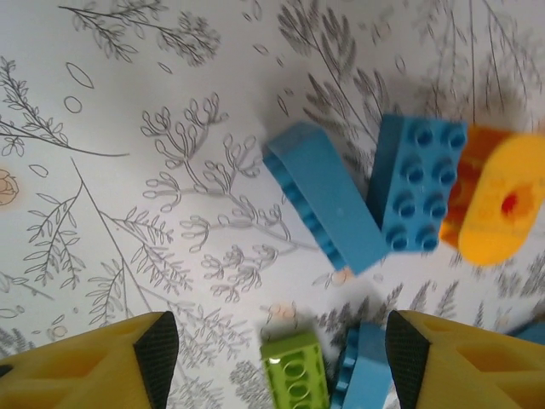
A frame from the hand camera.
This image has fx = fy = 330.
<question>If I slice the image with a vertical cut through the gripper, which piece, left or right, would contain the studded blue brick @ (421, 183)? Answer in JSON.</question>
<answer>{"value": "right"}</answer>
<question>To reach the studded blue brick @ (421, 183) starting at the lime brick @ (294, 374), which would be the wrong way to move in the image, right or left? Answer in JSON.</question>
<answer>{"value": "left"}</answer>
